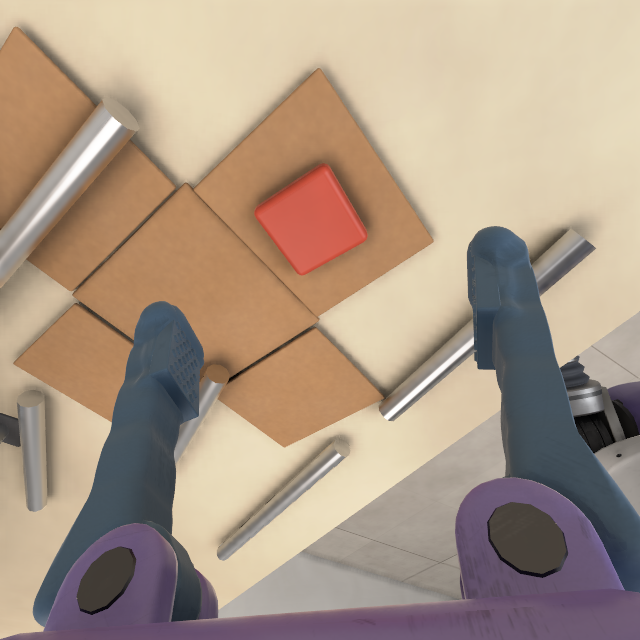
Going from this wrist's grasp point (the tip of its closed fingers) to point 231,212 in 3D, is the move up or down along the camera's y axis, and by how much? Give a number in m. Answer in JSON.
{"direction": "up", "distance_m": 0.054}

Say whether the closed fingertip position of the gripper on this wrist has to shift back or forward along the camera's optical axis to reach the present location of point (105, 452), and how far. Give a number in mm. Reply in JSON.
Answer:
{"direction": "back", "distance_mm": 49}

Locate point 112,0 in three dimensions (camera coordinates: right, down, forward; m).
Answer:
(-0.091, -0.140, 0.162)

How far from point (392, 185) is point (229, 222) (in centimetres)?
9.4

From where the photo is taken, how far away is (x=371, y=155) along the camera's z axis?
7.55 inches

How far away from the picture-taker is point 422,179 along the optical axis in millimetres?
204

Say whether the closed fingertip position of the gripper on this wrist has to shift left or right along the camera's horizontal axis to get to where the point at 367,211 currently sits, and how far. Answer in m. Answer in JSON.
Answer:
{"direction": "right", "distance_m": 0.026}

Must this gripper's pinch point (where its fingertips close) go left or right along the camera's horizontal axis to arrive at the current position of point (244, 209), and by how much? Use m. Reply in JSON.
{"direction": "left", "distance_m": 0.044}

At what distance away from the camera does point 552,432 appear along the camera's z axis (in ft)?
0.21

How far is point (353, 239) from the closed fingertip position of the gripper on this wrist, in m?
0.08

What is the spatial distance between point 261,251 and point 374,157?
83mm

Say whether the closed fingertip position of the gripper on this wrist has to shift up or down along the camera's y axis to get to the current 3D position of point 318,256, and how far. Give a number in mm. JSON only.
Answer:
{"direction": "up", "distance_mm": 29}

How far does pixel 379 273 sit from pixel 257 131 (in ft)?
0.35

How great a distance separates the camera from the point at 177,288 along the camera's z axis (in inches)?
9.63

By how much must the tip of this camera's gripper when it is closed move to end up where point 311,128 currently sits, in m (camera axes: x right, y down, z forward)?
(-0.005, -0.088, 0.049)

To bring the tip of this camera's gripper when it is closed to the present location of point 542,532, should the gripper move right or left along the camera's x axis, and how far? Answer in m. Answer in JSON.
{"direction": "right", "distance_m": 0.029}

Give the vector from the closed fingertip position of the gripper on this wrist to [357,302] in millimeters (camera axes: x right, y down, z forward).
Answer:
(25, -4, 116)

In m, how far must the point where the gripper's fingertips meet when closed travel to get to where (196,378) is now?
0.05

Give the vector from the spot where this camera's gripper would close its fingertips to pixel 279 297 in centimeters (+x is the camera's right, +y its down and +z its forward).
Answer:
(-2.8, -0.7, 11.2)

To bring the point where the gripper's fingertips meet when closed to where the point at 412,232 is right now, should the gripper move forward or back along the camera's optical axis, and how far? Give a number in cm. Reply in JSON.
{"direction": "forward", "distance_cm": 8.0}
